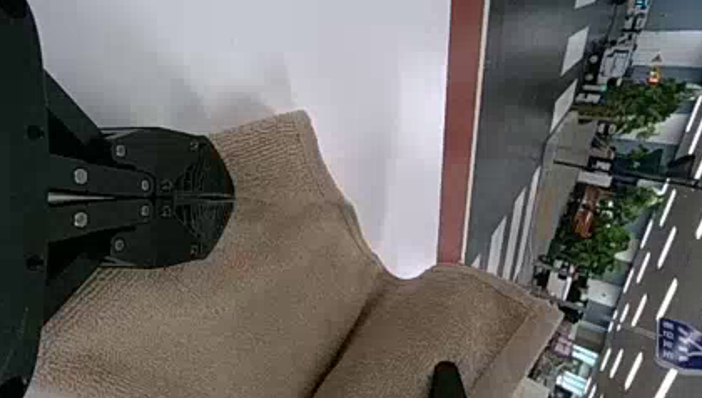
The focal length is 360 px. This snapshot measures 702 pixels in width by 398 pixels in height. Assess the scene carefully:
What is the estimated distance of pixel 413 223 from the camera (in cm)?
41.0

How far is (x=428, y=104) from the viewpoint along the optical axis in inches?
14.48

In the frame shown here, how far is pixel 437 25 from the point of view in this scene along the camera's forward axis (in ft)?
1.125

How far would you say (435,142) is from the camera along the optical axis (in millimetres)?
400

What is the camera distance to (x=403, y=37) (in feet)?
1.010

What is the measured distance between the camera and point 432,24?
33.5 centimetres

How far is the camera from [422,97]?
1.165 ft
